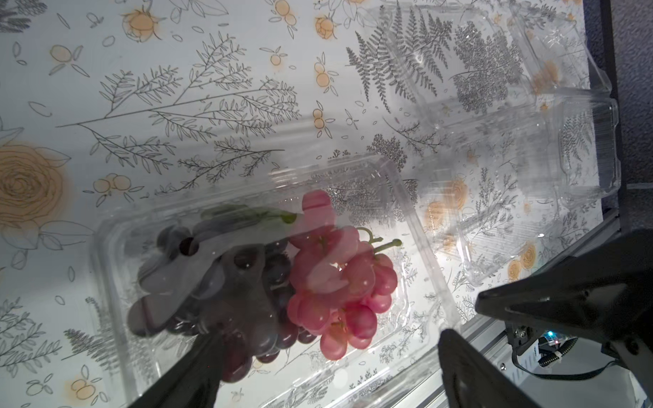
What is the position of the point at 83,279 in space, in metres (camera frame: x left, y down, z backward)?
(0.152, 0.044, -0.151)

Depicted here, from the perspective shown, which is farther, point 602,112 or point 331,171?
point 602,112

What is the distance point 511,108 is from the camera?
0.335m

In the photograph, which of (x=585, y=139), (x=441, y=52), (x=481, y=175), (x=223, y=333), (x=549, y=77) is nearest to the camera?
(x=223, y=333)

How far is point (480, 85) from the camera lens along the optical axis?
12.05 inches

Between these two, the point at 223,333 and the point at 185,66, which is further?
the point at 185,66

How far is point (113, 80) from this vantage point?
0.513ft

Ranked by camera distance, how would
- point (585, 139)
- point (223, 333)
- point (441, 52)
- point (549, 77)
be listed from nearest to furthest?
point (223, 333) → point (441, 52) → point (549, 77) → point (585, 139)

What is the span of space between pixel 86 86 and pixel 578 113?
64.9 centimetres

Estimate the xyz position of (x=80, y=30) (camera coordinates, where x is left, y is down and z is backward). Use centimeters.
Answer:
(15.2, -10.0, -14.9)

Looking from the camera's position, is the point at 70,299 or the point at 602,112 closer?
the point at 70,299

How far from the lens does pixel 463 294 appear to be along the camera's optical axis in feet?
0.977

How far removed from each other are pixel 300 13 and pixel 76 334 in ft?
0.891

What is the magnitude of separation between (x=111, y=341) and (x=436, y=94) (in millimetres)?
355

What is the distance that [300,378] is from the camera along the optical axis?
0.211 m

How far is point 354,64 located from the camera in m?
0.230

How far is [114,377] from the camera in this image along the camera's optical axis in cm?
15.8

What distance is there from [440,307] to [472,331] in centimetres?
6.8

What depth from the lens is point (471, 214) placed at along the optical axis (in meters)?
0.302

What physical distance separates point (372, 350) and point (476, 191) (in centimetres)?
22.1

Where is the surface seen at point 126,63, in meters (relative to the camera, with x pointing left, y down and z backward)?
(0.132, -0.087, -0.159)

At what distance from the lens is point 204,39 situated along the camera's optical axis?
0.177 metres

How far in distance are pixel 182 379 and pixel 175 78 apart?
177 mm
